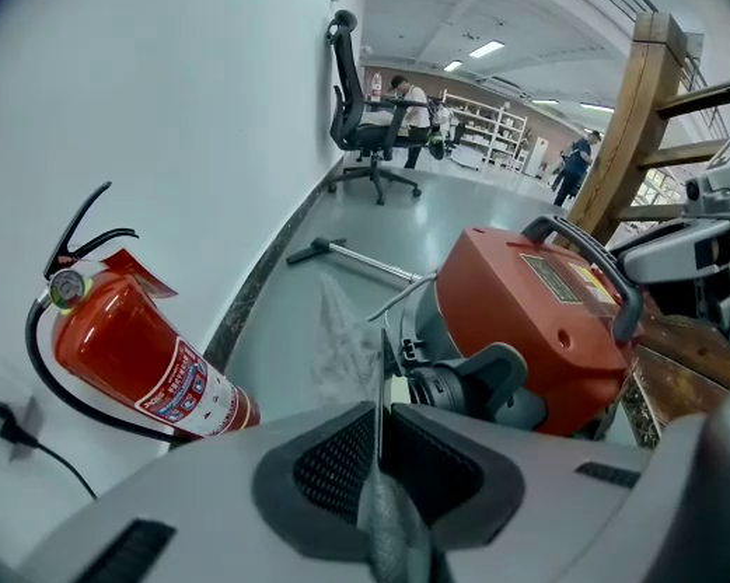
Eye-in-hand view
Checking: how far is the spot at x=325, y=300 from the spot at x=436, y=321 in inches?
20.9 inches
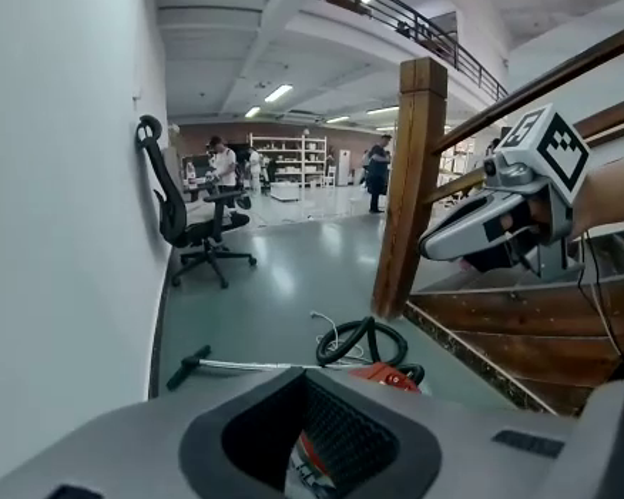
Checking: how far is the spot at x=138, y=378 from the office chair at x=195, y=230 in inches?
35.7 inches
